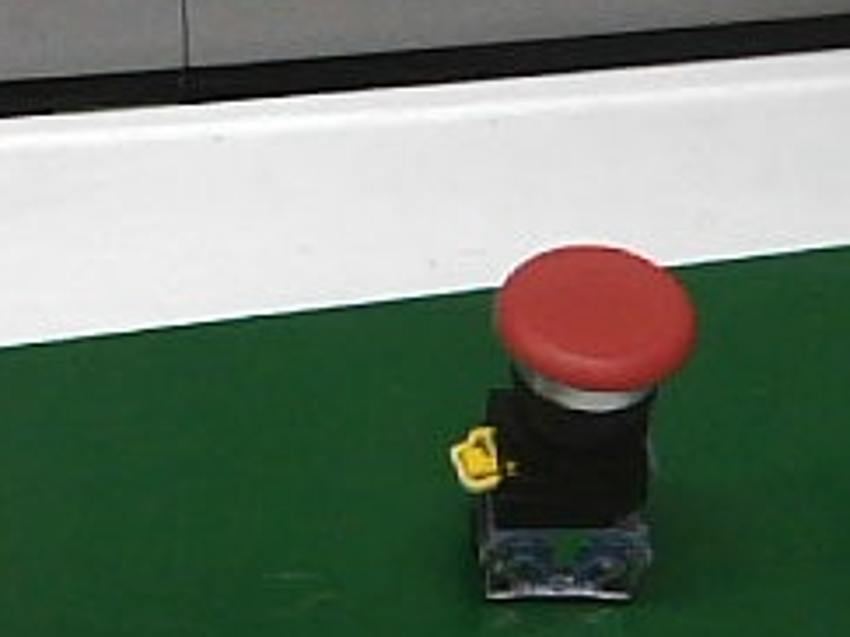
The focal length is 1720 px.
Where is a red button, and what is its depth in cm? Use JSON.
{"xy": [592, 320], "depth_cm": 31.2}
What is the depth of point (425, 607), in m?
0.370
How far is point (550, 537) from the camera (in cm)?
35.5
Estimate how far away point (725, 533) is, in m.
0.386
